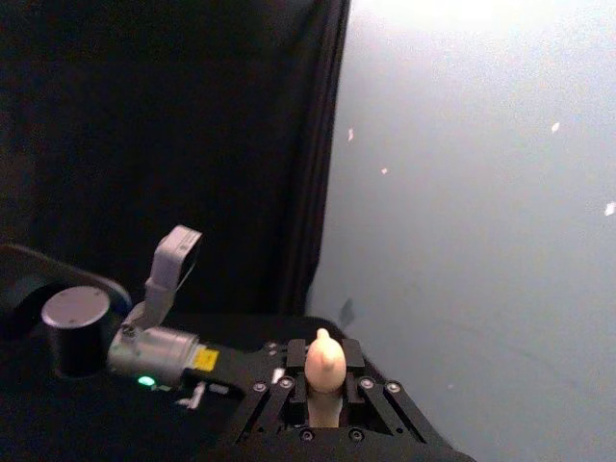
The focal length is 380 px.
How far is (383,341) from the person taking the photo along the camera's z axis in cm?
71.6

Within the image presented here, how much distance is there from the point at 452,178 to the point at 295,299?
0.603 meters

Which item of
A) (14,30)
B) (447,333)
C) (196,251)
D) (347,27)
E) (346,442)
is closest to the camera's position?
(346,442)

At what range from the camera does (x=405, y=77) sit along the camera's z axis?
0.716 meters

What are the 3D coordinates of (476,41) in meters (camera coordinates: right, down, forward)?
(0.250, -0.277, 0.550)

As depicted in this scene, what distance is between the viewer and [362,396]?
137 millimetres

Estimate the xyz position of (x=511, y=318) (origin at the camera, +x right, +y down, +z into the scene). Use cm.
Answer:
(25.2, 10.7, 46.2)

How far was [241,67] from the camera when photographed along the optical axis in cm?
90.5

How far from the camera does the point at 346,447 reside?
97mm

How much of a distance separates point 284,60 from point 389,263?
1.895ft

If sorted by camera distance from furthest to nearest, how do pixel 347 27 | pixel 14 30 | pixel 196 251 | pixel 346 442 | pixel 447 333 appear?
pixel 347 27, pixel 14 30, pixel 447 333, pixel 196 251, pixel 346 442

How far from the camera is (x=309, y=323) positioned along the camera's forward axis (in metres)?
0.881

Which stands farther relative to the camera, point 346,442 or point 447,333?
point 447,333

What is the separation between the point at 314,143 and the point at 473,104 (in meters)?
0.497

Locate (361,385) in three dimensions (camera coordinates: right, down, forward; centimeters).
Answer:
(2.0, 5.6, 13.8)

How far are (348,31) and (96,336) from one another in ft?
3.000

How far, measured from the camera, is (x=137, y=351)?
374mm

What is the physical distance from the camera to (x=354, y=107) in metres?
0.907

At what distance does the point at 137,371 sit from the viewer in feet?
1.229

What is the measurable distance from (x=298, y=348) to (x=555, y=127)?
0.428m

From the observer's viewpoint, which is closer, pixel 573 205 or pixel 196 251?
pixel 196 251

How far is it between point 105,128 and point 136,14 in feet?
0.815

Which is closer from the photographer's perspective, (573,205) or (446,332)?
(573,205)
